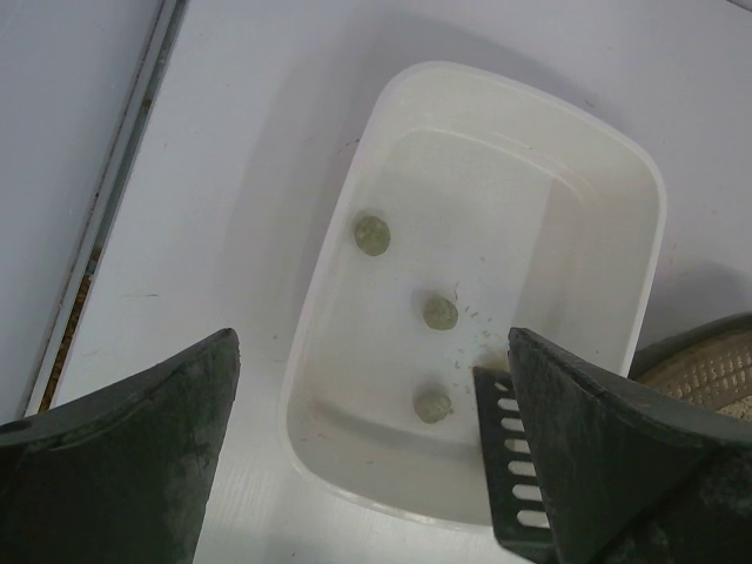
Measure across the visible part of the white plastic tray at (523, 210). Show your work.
Actual size ≈ 36.1 cm
Opposite edges: (405, 516), (546, 94)
Apparent size = sqrt((546 - 405)^2 + (516 - 94)^2) = 445 px
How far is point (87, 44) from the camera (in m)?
0.37
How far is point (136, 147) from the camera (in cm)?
39.6
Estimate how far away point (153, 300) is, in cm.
39.4
